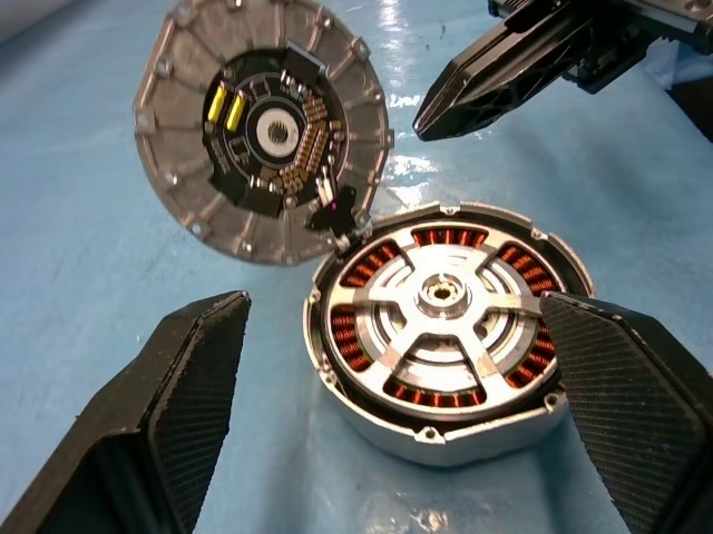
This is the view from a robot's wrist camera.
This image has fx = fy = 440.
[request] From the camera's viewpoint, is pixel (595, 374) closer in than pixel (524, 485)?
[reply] yep
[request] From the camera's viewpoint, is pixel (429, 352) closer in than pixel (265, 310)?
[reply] yep
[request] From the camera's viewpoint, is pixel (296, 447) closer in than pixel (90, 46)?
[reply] yep
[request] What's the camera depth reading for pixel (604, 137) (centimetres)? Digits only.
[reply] 24
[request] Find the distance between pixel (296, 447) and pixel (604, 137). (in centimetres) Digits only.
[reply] 23
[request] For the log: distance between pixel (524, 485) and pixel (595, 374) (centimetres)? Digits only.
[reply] 7
